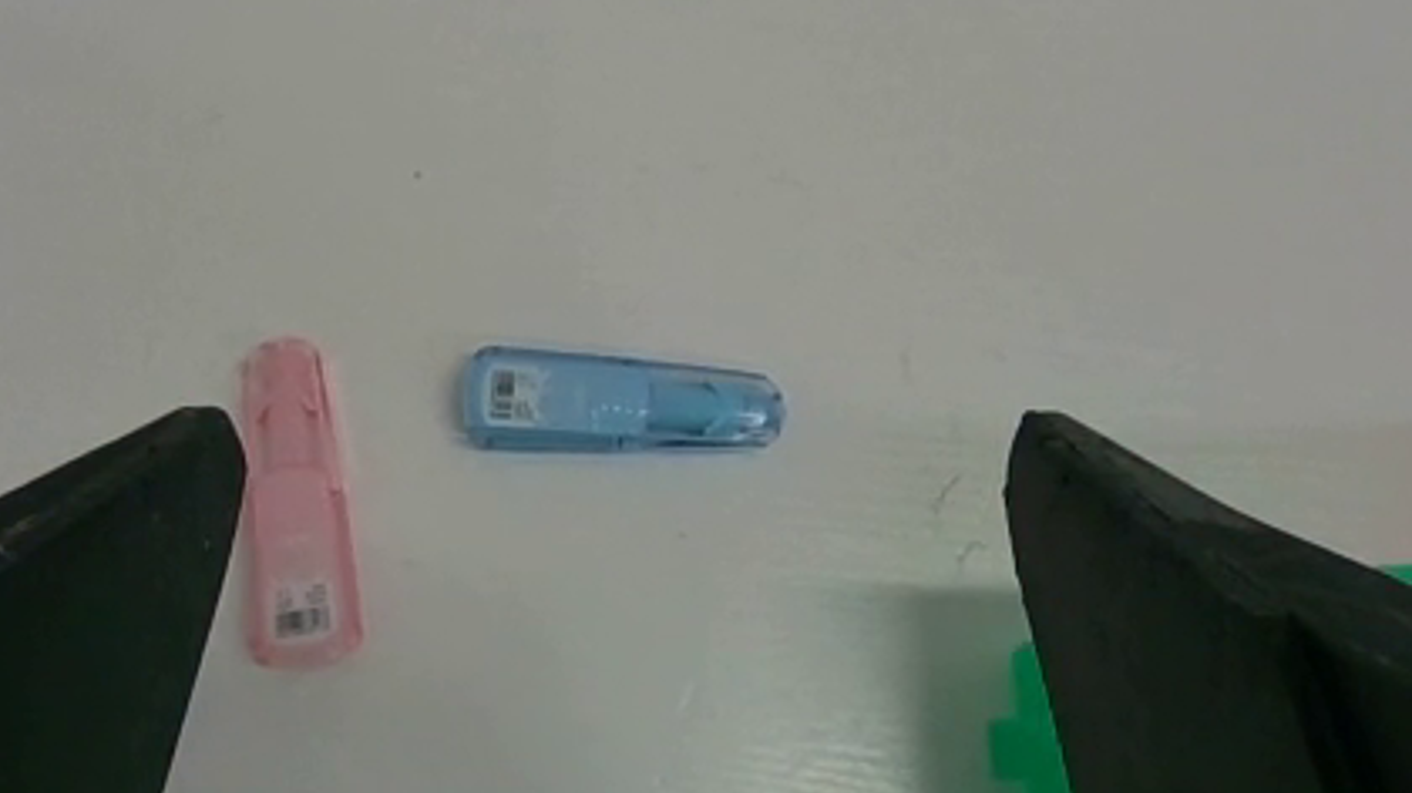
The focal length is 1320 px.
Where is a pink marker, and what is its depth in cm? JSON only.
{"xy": [304, 576], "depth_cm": 32.1}
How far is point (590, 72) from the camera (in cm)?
39.2
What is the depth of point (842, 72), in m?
0.400
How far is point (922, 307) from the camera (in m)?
0.375
